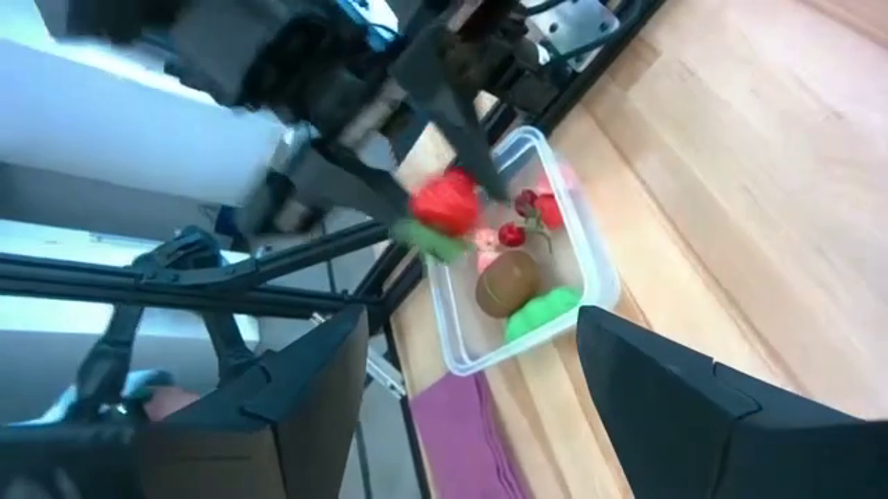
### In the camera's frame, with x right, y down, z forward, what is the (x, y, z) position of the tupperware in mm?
104, 24, 297

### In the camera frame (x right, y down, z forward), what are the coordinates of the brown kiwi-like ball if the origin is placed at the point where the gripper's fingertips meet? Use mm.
47, 14, 288

